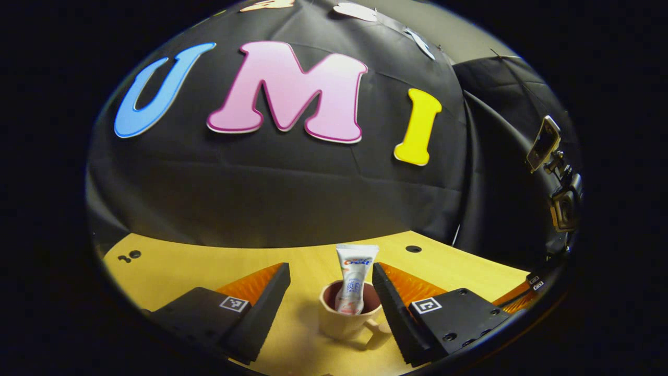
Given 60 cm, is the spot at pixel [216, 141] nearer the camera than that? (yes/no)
yes

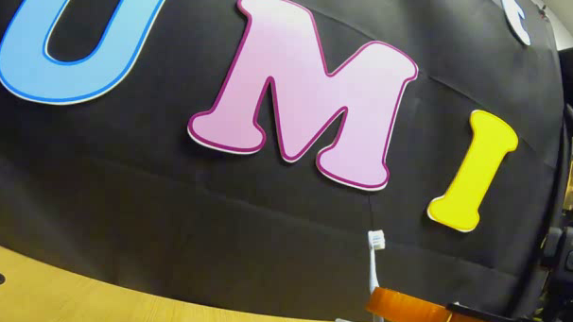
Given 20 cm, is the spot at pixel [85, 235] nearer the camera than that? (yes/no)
no

